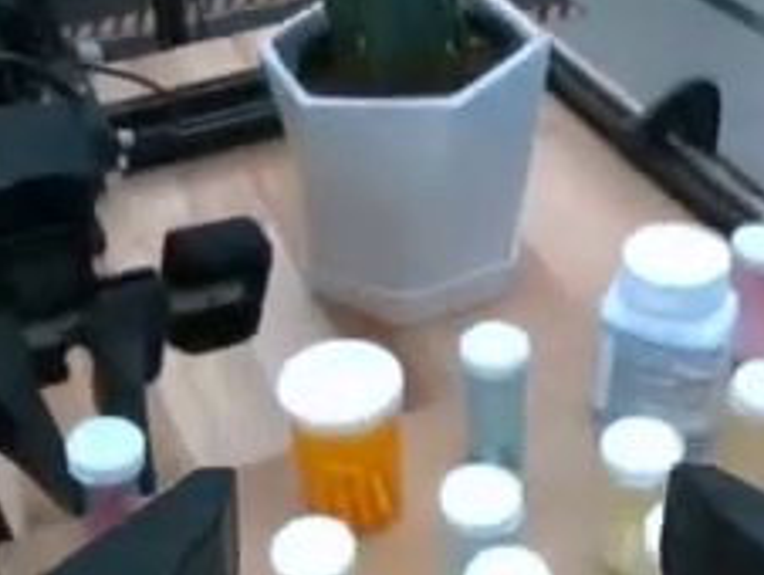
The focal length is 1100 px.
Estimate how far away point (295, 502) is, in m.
0.439
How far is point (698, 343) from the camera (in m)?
0.410
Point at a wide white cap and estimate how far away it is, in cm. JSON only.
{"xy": [343, 377], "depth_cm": 39.8}
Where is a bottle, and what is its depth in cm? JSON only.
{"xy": [671, 302], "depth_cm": 40.4}
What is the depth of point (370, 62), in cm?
54.3
